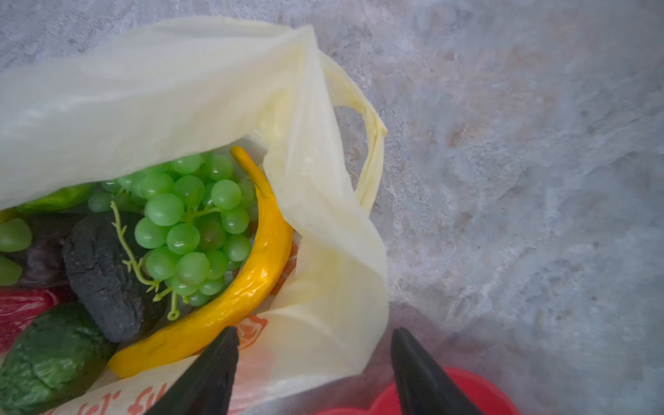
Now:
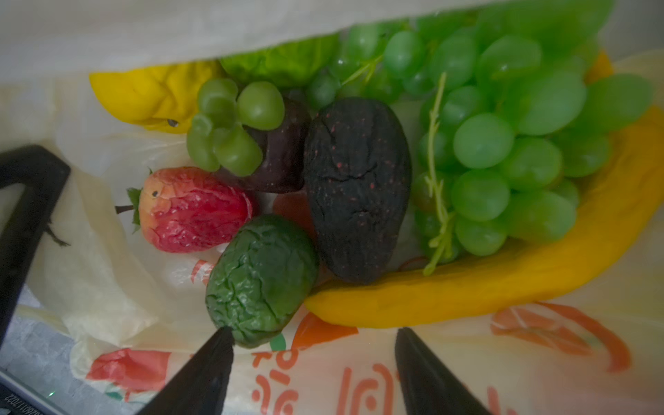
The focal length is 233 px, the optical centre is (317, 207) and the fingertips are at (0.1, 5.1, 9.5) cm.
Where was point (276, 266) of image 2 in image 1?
[47, 345]
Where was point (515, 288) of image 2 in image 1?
[222, 313]
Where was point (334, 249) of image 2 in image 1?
[96, 321]
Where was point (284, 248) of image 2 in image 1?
[57, 329]
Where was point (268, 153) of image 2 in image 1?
[29, 264]
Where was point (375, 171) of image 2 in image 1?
[99, 262]
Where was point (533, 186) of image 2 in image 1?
[185, 250]
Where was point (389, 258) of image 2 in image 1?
[140, 315]
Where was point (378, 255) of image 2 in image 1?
[128, 316]
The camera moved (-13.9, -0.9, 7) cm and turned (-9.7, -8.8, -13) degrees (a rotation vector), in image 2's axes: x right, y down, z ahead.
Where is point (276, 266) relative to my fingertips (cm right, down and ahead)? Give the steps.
In image 1: (47, 345)
Lens distortion: small
Without the rotation = (47, 345) rotated by (9.7, 8.8, 13) degrees = (115, 235)
Parallax in x = 115 − 276 = -161 px
Pixels from centre = 115 − 317 = -202 px
Depth = (focal length × move right − pixels from centre × move ahead) / parallax = (233 × (-13.9) − (-202) × 7) / (-161) = (-3238.7 − (-1414)) / (-161) = -1824.7 / (-161) = 11.3 cm
Right of the camera ≈ -2.0 cm
Down from the camera ≈ 2.7 cm
From the fingertips = (right, down, depth) − fingertips = (-2.0, 2.7, 11.3) − (0.1, 5.1, 9.5) = (-2.1, -2.4, 1.8) cm
Would the fingertips close on that exact spot? no
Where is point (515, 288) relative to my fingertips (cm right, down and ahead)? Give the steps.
In image 1: (222, 313)
Lens distortion: small
Without the rotation = (222, 313) rotated by (9.7, 8.8, 13) degrees = (250, 247)
Parallax in x = 250 − 515 = -265 px
Pixels from centre = 250 − 317 = -67 px
Depth = (focal length × move right − pixels from centre × move ahead) / parallax = (233 × (-13.9) − (-67) × 7) / (-265) = (-3238.7 − (-469)) / (-265) = -2769.7 / (-265) = 10.5 cm
Right of the camera ≈ 9.0 cm
Down from the camera ≈ 3.4 cm
From the fingertips = (right, down, depth) − fingertips = (9.0, 3.4, 10.5) − (0.1, 5.1, 9.5) = (8.9, -1.7, 1.0) cm
Would the fingertips close on that exact spot? no
